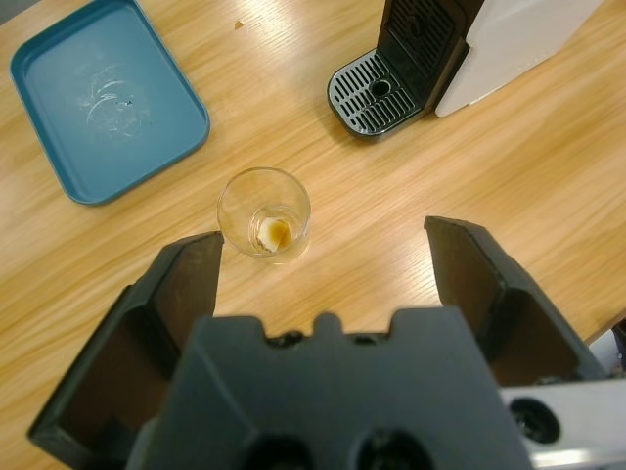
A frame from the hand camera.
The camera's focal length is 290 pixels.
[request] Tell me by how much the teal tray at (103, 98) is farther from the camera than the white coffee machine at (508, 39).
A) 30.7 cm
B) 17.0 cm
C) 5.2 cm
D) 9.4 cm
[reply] D
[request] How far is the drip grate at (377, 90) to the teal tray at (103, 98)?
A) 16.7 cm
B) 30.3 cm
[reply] B
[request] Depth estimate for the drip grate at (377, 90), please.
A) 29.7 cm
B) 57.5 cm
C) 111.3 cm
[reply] A
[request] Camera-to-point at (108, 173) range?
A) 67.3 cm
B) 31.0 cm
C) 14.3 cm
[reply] B
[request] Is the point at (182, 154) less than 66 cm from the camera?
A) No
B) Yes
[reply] B
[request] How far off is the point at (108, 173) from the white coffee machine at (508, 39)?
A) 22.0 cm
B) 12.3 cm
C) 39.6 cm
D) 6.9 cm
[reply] C
